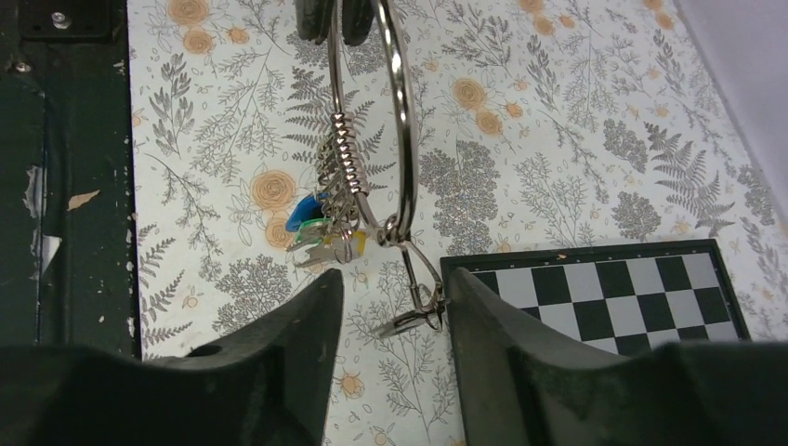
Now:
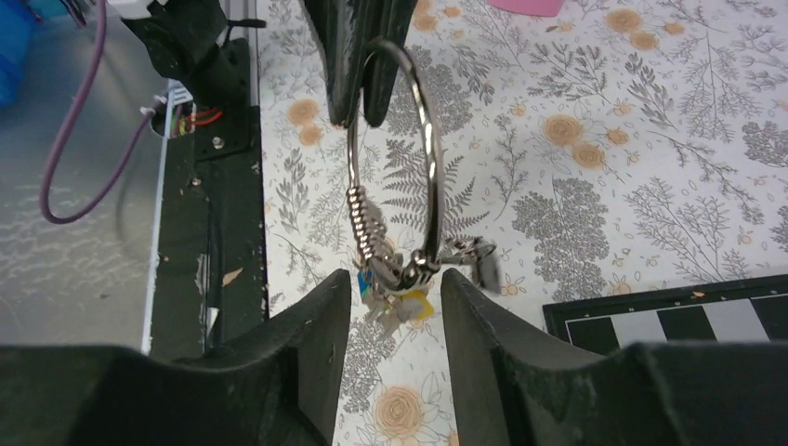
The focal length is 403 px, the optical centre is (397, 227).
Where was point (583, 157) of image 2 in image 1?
[484, 123]
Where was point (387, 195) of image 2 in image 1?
[290, 129]
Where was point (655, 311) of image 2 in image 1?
[529, 269]
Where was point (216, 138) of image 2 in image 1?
[57, 14]
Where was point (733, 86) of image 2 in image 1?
[602, 85]
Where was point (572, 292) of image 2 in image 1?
[464, 247]
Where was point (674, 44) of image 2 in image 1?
[565, 35]
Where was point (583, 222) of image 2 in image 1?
[478, 184]
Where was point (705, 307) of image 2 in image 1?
[565, 267]
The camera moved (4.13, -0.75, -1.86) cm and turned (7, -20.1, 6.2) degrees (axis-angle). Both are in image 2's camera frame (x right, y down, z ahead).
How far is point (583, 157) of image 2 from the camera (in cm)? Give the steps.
Match in image 1: (484, 123)
Lens distortion: small
Corrected for the turn = (484, 123) rotated by (-7, 20.1, -6.2) degrees = (635, 145)
Shift in x = 635 − 583 = 52 px
Pixels from centre = 635 − 397 = 238 px
Depth = (focal length × move right − pixels from centre × move ahead) ÷ shift = (403 × 4.13 − 238 × (-1.86)) ÷ 52 = (1664.39 − (-442.68)) ÷ 52 = 2107.07 ÷ 52 = 40.5 cm
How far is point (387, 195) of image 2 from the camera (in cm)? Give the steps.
Match in image 1: (290, 129)
Lens distortion: small
Corrected for the turn = (290, 129) rotated by (-7, 20.1, -6.2) degrees = (428, 187)
Shift in x = 428 − 387 = 41 px
Pixels from centre = 428 − 397 = 31 px
Depth = (focal length × move right − pixels from centre × move ahead) ÷ shift = (403 × 4.13 − 31 × (-1.86)) ÷ 41 = (1664.39 − (-57.66)) ÷ 41 = 1722.05 ÷ 41 = 42.0 cm
